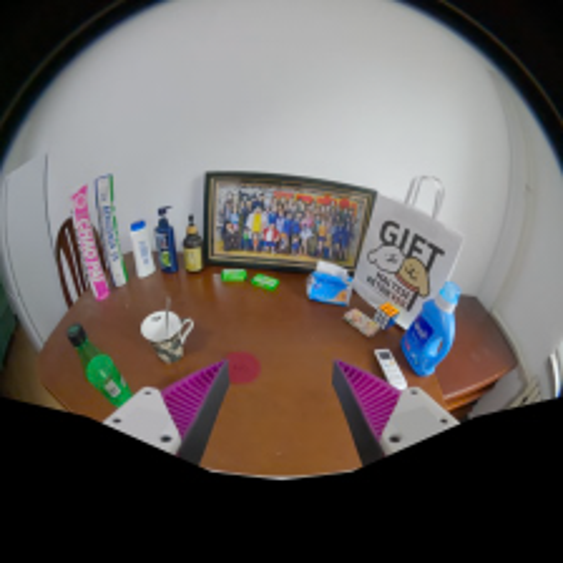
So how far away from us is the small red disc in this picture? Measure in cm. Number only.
46.3

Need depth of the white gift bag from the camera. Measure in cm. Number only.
57.0

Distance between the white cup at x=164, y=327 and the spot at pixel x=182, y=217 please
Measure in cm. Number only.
51.9

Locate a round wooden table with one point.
x=277, y=340

